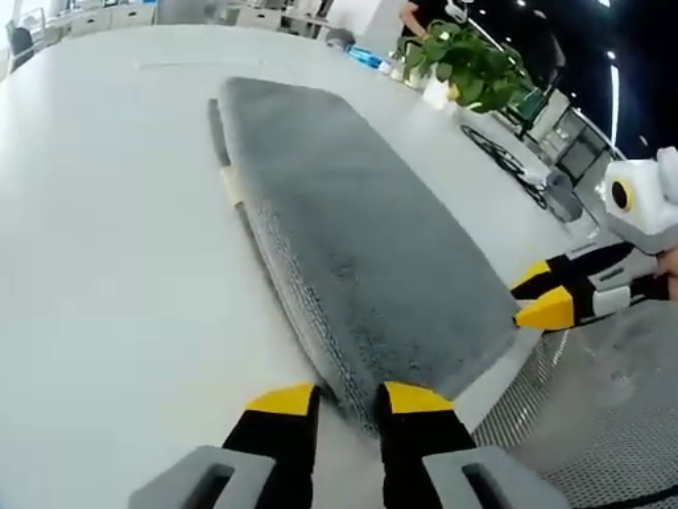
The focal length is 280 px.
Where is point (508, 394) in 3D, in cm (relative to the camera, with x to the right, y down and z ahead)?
(12.4, 10.5, 16.0)

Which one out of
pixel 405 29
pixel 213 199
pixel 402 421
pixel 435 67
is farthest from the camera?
pixel 405 29

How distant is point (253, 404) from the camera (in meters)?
0.09

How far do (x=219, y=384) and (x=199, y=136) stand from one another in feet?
0.67

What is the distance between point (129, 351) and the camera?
97 millimetres

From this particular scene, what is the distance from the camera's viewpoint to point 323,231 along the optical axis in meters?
0.16

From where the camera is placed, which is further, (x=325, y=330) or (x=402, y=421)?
(x=325, y=330)

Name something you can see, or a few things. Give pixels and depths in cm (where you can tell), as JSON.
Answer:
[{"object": "white table", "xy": [92, 268]}, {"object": "potted plant", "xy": [467, 65], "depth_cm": 55.2}, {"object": "grey mesh chair", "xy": [619, 427]}, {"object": "grey towel", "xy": [344, 235], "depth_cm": 16.8}]

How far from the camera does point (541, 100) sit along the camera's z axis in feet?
4.41

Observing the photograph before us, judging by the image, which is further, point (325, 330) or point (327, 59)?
point (327, 59)

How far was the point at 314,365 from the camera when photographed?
12.9 cm

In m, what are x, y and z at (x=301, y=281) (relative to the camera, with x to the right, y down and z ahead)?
(-0.019, 0.013, 0.136)

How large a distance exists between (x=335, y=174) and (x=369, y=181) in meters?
0.03

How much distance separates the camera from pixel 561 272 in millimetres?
186

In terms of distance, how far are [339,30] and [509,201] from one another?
950 millimetres

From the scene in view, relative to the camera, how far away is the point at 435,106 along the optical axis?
715 mm

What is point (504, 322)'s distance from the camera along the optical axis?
17.7 centimetres
